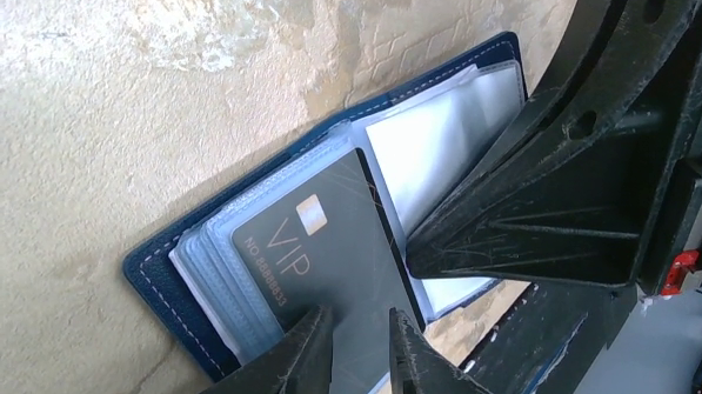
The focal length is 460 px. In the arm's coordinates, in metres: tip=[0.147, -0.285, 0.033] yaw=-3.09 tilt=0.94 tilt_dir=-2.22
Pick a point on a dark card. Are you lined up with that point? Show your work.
Dark card: at (320, 247)
Where the gripper would land if lowered vertically: (333, 308)
Error right in the picture ≈ -0.007 m
Error up in the picture ≈ 0.022 m
Picture right, in the arm's axes = (cos(yaw), sin(yaw)) = (cos(-3.09), sin(-3.09)) = (-0.999, -0.052)
Picture up, in the arm's axes = (-sin(yaw), cos(yaw)) = (0.052, -0.999)
Move = error right × picture right + error up × picture up = -0.007 × (-0.999, -0.052) + 0.022 × (0.052, -0.999) = (0.008, -0.022) m
New position = tip + move = (0.147, -0.285) + (0.008, -0.022) = (0.155, -0.307) m
Length of the move = √(0.008² + (-0.022)²) = 0.023 m
Lined up (within 0.02 m)? 0.023 ≥ 0.02, so no
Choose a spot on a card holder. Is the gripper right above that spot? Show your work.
Card holder: at (149, 271)
Where the gripper would land if lowered vertically: (333, 308)
Error right in the picture ≈ -0.056 m
Error up in the picture ≈ 0.021 m
Picture right, in the arm's axes = (cos(yaw), sin(yaw)) = (cos(-3.09), sin(-3.09)) = (-0.999, -0.052)
Picture up, in the arm's axes = (-sin(yaw), cos(yaw)) = (0.052, -0.999)
Move = error right × picture right + error up × picture up = -0.056 × (-0.999, -0.052) + 0.021 × (0.052, -0.999) = (0.057, -0.018) m
New position = tip + move = (0.147, -0.285) + (0.057, -0.018) = (0.204, -0.303) m
Length of the move = √(0.057² + (-0.018)²) = 0.060 m
Lined up (within 0.02 m)? 0.060 ≥ 0.02, so no
